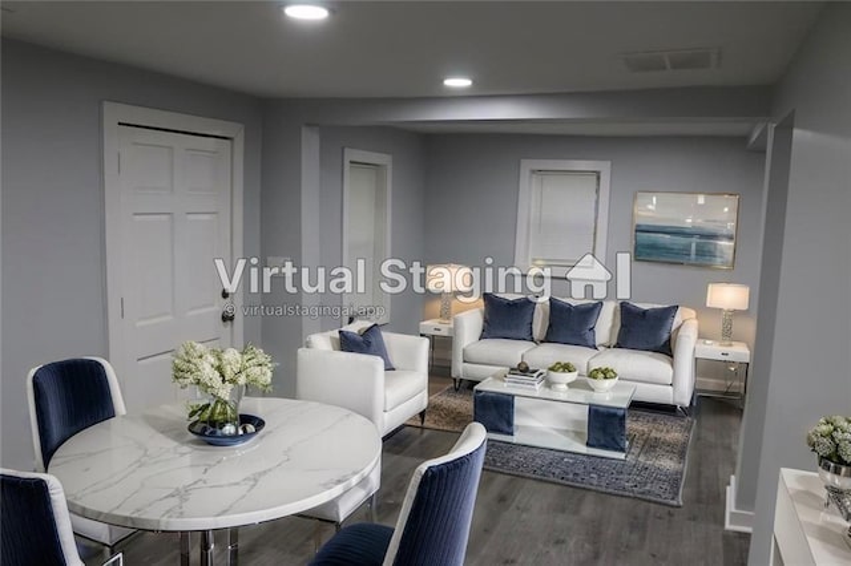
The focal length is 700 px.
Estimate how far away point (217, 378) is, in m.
2.451
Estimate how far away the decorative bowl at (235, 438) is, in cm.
241.2
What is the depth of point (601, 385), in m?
4.754
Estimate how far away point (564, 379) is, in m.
4.809
